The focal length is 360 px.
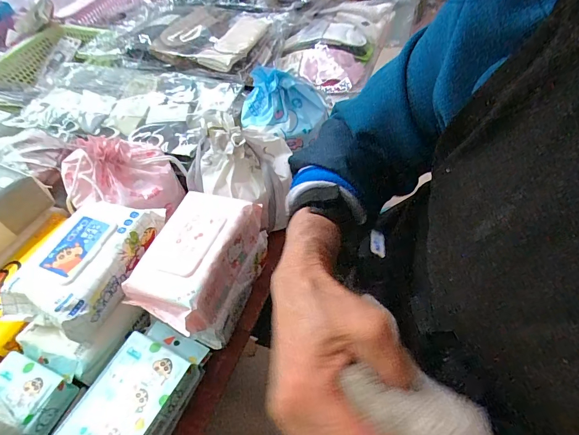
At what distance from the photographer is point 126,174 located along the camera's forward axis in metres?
0.569

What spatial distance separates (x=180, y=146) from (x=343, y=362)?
0.522 metres

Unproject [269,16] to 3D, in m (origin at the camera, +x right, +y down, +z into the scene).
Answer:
(-0.045, -0.456, 0.815)

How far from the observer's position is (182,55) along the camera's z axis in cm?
74.4

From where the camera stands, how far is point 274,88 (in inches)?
23.25

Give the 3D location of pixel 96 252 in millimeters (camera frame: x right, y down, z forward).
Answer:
(-238, 43, 442)

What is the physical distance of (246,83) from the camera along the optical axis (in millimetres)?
723

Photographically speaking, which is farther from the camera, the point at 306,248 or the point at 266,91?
the point at 266,91

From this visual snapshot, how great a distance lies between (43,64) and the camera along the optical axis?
105.0 cm

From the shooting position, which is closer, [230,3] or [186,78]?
[186,78]

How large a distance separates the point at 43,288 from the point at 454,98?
47.3 centimetres

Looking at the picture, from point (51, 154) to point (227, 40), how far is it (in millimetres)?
412

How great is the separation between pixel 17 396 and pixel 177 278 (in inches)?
8.63

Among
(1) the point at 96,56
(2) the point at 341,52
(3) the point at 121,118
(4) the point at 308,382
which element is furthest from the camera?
(1) the point at 96,56

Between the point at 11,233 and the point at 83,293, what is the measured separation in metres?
0.235

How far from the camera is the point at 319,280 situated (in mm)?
225

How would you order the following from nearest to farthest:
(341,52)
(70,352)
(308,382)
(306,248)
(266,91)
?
(308,382)
(306,248)
(70,352)
(266,91)
(341,52)

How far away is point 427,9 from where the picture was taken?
71.88 inches

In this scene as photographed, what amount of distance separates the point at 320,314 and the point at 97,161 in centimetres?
49.1

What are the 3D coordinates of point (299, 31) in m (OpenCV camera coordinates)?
(0.021, -0.411, 0.794)

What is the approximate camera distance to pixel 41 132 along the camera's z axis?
634mm

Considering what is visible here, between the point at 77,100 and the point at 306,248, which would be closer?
the point at 306,248

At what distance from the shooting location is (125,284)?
1.401 ft
